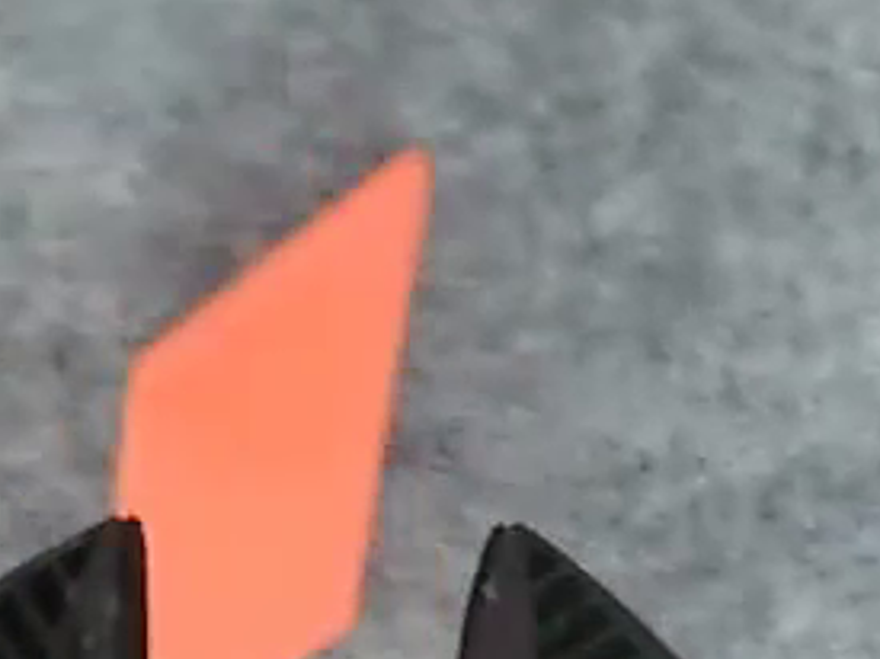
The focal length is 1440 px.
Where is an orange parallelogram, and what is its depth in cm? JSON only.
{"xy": [254, 404], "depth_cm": 15.3}
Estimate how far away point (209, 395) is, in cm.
15.2
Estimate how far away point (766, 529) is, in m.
0.16
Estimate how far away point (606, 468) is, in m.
0.16
